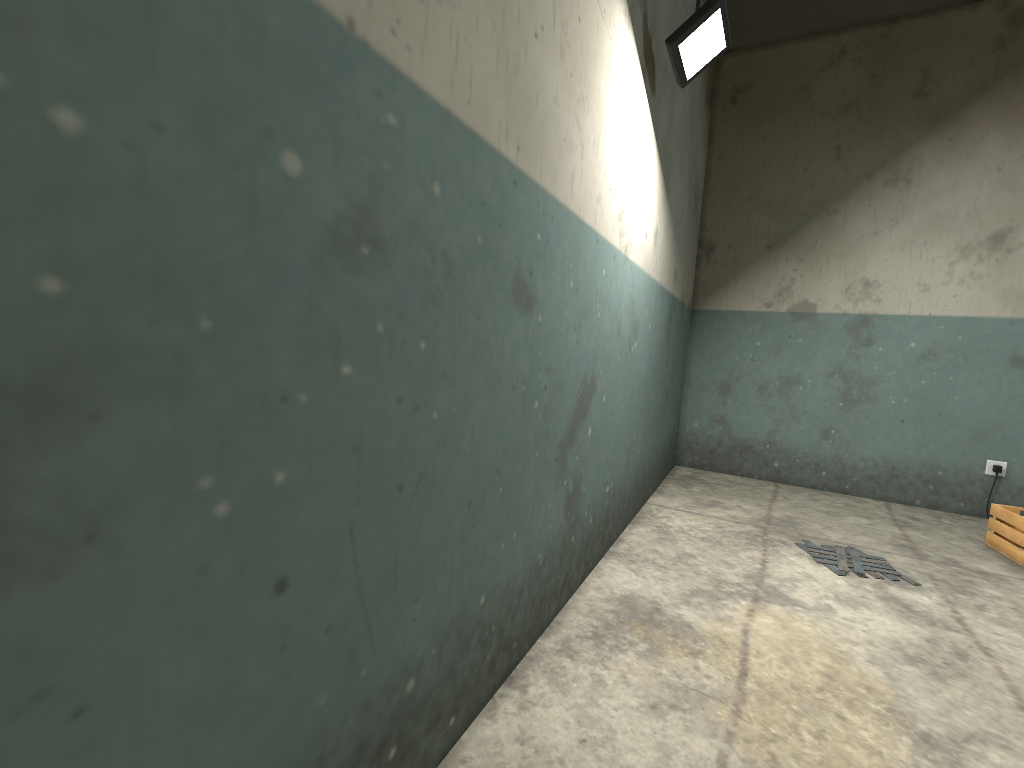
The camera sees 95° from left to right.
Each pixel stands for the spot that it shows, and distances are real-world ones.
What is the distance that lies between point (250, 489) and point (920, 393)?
3574mm

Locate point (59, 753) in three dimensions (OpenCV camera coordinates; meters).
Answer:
(-0.357, 0.292, 0.369)

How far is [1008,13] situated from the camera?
2.566 m

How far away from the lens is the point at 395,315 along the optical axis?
658 millimetres

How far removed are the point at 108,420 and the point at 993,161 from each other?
3.970 metres

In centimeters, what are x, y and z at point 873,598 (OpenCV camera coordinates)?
(128.0, 76.0, 165.7)

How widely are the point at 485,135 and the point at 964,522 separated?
334.4 cm

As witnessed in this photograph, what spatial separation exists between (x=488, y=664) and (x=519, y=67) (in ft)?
4.040

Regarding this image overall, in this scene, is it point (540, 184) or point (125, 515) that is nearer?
point (125, 515)

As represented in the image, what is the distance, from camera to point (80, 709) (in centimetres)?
37.9

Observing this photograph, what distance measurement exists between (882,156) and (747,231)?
809mm

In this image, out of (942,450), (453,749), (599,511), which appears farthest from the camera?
(942,450)

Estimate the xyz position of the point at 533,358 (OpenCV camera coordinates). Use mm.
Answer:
(50, -59, 1079)

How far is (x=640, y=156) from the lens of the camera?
1.730m

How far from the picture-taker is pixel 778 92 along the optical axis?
3078mm

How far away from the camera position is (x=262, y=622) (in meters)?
0.519

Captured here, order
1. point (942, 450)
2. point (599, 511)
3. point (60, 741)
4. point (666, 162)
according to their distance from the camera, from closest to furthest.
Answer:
point (60, 741) < point (599, 511) < point (666, 162) < point (942, 450)

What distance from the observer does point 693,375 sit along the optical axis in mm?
3391

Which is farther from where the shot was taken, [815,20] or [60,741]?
[815,20]

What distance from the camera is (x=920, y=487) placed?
2.823 meters

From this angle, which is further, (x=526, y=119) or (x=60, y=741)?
(x=526, y=119)

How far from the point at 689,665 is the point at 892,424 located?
8.334 ft

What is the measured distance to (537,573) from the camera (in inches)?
48.68
